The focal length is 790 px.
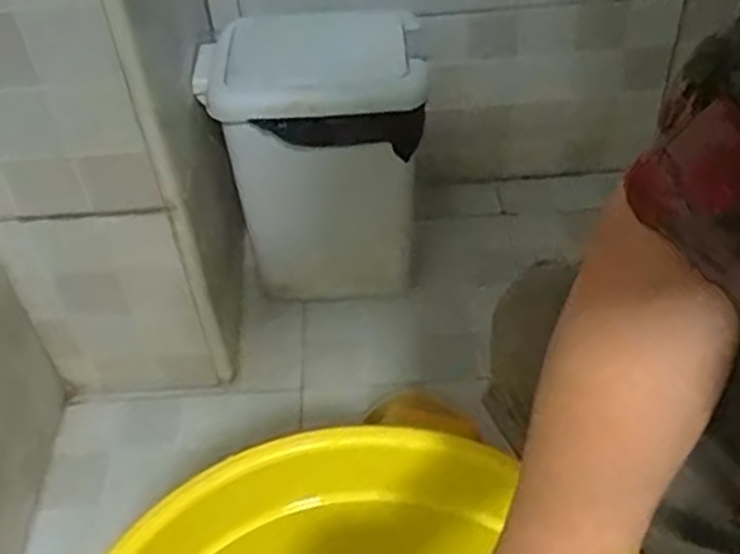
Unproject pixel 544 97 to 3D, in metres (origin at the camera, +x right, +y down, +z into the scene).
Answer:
(0.244, -0.251, 1.097)

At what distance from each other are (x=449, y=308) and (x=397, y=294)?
0.072 metres

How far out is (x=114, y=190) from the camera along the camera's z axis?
2.525 ft

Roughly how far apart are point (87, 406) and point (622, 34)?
2.769 feet

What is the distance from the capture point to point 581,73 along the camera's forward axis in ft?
3.542

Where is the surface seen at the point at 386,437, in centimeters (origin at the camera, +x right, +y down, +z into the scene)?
(1.1, 11.0, 55.2)

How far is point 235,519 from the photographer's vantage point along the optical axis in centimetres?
56.0

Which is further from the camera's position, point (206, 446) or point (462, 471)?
point (206, 446)

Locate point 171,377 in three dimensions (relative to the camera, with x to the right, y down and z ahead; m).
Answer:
(-0.242, 0.122, 0.971)

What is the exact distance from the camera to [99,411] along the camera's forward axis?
965 millimetres

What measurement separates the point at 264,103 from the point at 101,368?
375 millimetres

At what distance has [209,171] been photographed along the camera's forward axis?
937 millimetres

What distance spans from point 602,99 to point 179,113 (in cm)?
60.2

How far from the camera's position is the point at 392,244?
1.017 meters

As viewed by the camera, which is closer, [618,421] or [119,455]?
[618,421]

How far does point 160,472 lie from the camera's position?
931mm

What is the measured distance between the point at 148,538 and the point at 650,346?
0.337 m

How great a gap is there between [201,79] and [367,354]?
39.0cm

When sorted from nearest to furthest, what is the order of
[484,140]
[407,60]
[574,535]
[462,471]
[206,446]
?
[574,535], [462,471], [407,60], [206,446], [484,140]

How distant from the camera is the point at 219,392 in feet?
3.210

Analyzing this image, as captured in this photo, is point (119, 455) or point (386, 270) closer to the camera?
point (119, 455)

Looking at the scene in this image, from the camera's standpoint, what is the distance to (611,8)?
1030 mm

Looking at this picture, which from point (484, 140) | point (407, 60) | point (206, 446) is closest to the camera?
point (407, 60)
